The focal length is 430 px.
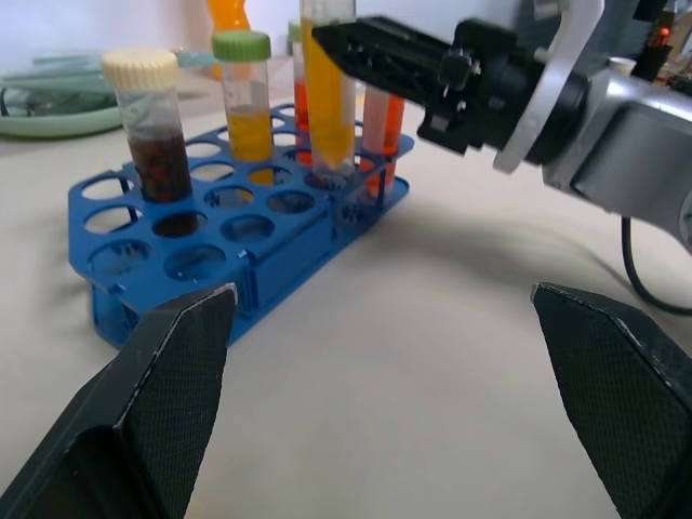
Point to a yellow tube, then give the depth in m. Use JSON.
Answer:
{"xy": [323, 93], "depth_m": 0.230}

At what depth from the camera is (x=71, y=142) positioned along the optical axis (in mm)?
418

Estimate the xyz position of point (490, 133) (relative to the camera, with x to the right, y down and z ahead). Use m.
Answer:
(0.070, -0.061, 0.208)

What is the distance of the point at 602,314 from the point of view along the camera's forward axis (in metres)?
0.08

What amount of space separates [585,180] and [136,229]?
224mm

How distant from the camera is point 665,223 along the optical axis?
0.20 metres

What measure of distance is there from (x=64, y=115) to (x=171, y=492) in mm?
481

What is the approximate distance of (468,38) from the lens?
196 millimetres

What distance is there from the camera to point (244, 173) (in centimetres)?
27.5

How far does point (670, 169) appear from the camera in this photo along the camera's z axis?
18.8cm

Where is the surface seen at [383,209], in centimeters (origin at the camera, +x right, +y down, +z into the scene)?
(2.7, -3.8, 32.3)

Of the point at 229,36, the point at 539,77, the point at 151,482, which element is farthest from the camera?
the point at 229,36

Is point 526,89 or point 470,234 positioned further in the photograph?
point 470,234

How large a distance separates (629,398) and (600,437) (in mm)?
13

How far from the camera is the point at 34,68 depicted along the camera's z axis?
49.1cm

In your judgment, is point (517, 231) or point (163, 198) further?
point (517, 231)

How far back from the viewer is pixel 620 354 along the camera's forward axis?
70 mm

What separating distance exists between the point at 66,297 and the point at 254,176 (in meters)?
0.13
